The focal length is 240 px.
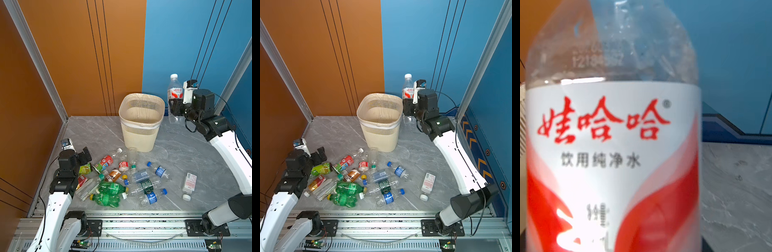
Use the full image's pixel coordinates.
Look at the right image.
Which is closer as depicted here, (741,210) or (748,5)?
(748,5)

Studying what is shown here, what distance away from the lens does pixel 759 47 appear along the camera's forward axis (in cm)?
42.9

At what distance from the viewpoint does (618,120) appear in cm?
6.0

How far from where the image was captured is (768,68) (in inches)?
18.13

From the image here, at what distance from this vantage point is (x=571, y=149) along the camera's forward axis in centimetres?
6.1

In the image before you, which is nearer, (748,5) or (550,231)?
(550,231)

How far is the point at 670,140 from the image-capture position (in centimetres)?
6.5

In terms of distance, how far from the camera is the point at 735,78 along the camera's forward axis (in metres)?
0.484

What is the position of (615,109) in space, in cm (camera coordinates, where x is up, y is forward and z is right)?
(0.4, 6.0, -0.8)

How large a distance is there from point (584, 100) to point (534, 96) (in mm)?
19

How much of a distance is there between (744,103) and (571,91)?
523mm

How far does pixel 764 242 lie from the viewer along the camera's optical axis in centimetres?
48.7

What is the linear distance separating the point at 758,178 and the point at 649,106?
55.1 cm

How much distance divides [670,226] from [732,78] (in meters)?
0.462

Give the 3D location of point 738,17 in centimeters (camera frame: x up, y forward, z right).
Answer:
(16.4, 38.8, 14.5)

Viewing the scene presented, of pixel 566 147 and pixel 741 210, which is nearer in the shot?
pixel 566 147

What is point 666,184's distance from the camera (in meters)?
0.065
